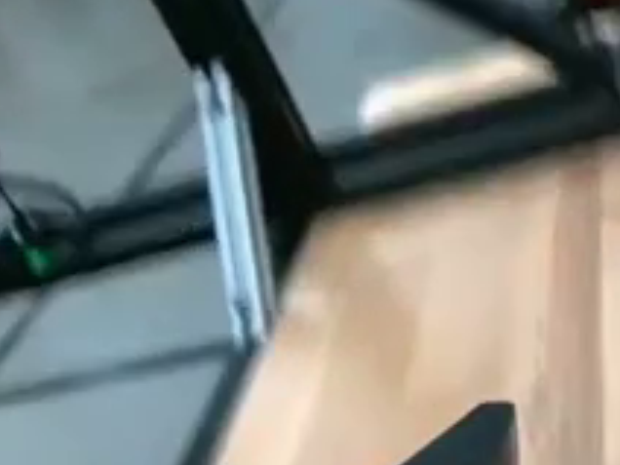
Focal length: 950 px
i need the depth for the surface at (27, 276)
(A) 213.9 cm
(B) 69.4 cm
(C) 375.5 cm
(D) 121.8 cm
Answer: (B)
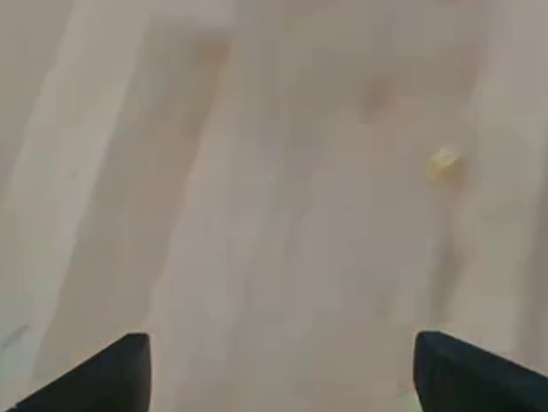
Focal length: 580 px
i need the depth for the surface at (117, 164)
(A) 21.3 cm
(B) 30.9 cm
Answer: (B)
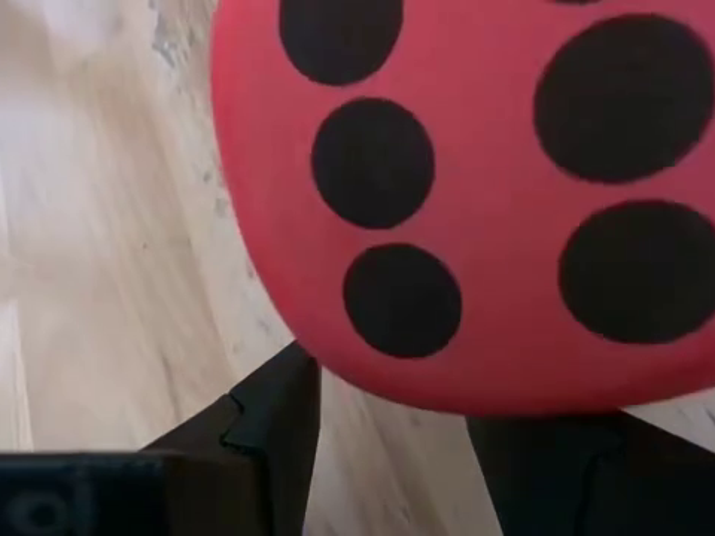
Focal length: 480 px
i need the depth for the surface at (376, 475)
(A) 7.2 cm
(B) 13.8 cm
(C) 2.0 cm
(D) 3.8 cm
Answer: (B)
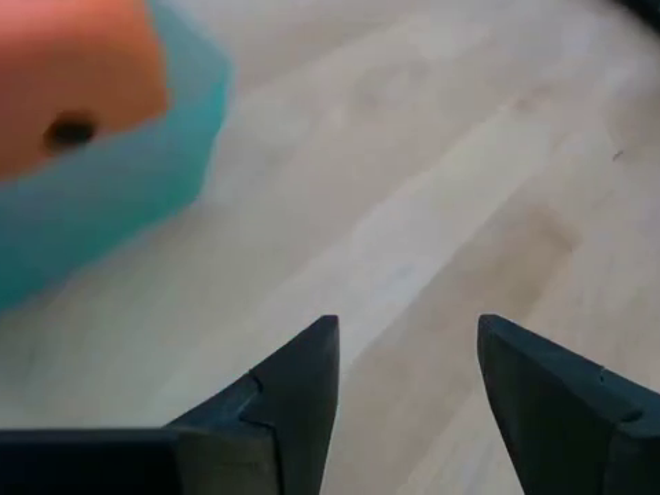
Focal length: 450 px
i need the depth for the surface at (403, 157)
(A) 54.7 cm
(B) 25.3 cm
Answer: (B)
